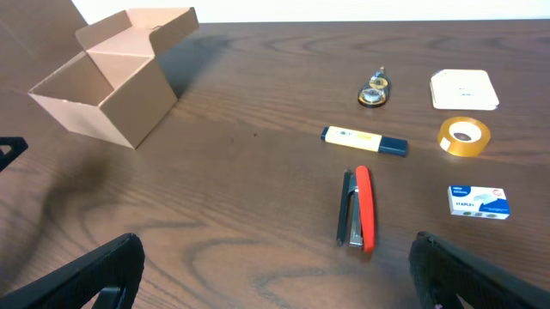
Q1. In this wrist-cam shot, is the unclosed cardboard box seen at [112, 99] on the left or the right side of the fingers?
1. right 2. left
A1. 2. left

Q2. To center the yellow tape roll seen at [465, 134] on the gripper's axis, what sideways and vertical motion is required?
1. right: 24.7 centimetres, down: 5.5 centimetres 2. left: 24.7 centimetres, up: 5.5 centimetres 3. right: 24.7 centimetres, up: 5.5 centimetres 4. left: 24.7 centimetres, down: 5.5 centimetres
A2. 1. right: 24.7 centimetres, down: 5.5 centimetres

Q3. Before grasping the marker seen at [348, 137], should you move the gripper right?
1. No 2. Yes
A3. 2. Yes

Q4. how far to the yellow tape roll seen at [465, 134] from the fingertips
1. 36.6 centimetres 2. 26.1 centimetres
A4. 1. 36.6 centimetres

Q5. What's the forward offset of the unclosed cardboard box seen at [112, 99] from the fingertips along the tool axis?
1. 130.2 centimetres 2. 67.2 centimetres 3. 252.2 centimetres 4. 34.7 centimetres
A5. 4. 34.7 centimetres

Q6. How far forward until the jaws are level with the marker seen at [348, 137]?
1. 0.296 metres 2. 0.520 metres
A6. 1. 0.296 metres

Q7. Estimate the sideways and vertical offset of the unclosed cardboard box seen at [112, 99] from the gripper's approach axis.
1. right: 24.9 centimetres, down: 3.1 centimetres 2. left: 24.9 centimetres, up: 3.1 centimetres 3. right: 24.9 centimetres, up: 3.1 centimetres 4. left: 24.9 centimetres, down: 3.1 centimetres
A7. 4. left: 24.9 centimetres, down: 3.1 centimetres

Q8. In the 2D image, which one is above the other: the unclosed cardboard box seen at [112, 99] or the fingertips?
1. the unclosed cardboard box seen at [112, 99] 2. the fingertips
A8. 1. the unclosed cardboard box seen at [112, 99]

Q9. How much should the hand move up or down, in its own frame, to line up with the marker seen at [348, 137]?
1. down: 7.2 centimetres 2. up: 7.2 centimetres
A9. 1. down: 7.2 centimetres

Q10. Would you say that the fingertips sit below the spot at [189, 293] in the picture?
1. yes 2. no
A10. 2. no

